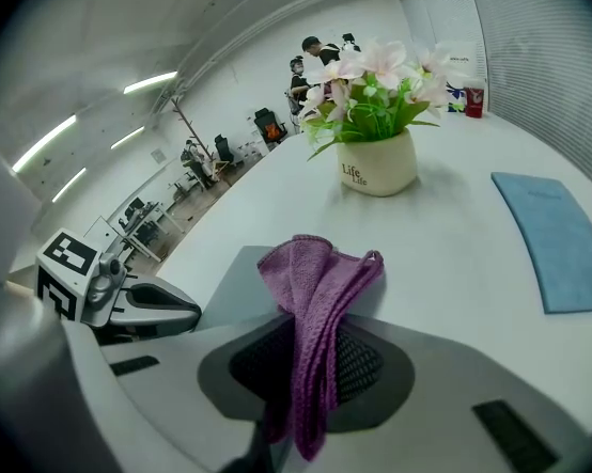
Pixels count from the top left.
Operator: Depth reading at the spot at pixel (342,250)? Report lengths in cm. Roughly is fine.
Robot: 18
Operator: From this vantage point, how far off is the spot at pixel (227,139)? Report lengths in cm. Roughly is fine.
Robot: 414
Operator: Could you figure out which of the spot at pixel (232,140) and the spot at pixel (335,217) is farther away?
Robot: spot at pixel (232,140)
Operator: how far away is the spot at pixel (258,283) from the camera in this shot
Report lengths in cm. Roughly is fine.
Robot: 18
